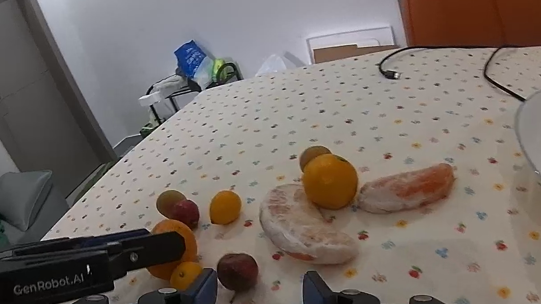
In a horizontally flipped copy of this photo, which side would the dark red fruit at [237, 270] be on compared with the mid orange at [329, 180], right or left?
right
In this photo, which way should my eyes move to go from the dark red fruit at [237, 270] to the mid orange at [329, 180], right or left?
right
